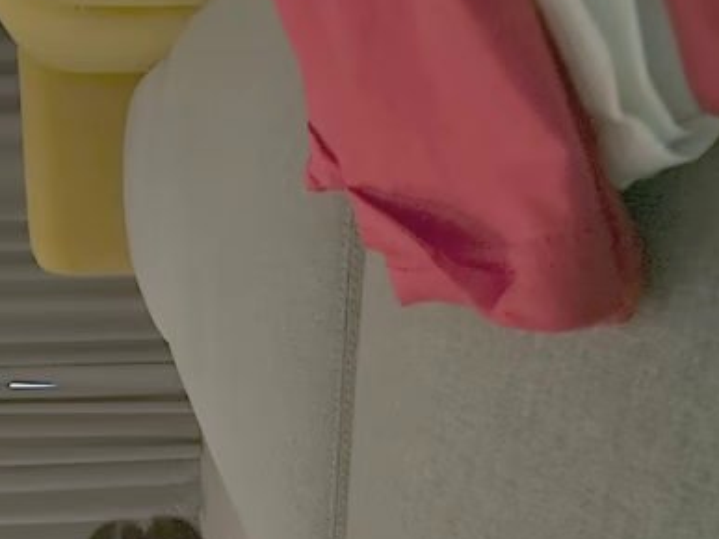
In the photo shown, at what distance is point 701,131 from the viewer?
0.566 ft

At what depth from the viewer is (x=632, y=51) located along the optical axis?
0.553 ft

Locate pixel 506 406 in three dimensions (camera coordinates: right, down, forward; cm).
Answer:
(3.7, 3.6, 25.1)

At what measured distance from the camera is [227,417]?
32.18 inches

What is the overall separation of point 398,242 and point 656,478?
0.274 ft

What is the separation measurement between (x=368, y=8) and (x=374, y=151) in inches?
1.36

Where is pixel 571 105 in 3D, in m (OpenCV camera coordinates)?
(0.035, -0.027, 0.180)

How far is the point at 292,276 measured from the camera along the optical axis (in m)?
0.625

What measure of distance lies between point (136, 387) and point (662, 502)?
368.6cm

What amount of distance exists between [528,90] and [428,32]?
0.033 metres

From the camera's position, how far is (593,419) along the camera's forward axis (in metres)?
0.214

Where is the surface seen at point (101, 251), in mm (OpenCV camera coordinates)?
(-763, -68, 2736)

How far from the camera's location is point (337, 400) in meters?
0.592

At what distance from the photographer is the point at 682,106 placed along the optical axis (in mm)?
171

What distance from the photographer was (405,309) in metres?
0.335

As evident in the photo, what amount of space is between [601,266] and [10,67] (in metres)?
3.563

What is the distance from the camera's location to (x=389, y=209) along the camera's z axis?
24.8 cm
